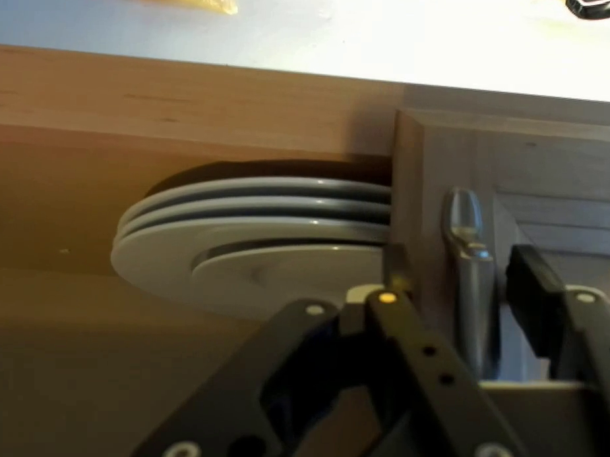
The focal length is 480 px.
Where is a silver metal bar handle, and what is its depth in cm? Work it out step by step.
Pixel: (475, 305)
Endpoints: (457, 285), (495, 280)
Span in the image = sqrt((495 - 457)^2 + (285 - 280)^2) = 38 px
True span: about 1.3 cm
Depth = focal length * true span / span in the image = 480 * 1.3 / 38 = 16.4 cm
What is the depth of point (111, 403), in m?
0.440
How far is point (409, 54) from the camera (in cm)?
61.8
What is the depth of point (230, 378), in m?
0.095
